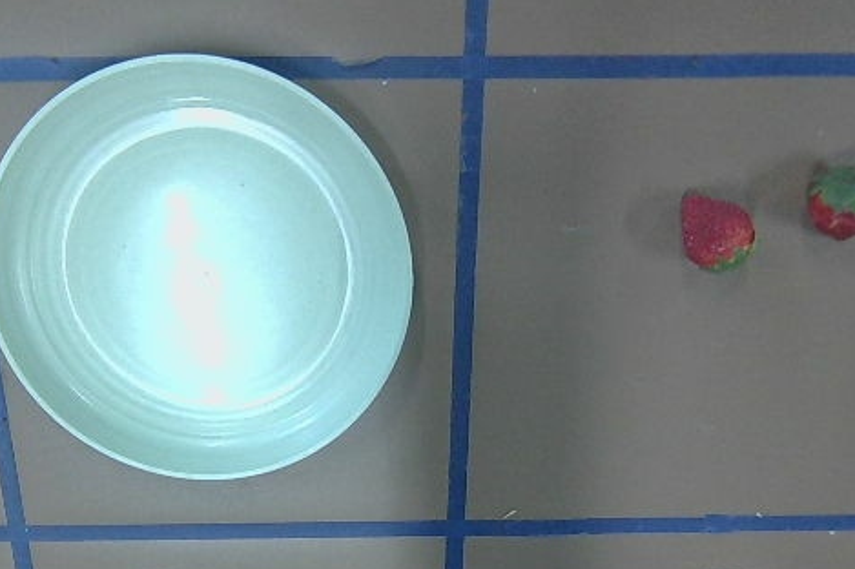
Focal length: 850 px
The estimated width of the strawberry at x=715, y=225 is 3.3 centimetres.
As the crow flies, the strawberry at x=715, y=225 to the pale mint plate at x=197, y=270 is 24.1 centimetres.
The scene depth at the strawberry at x=715, y=225 is 38.8 centimetres.
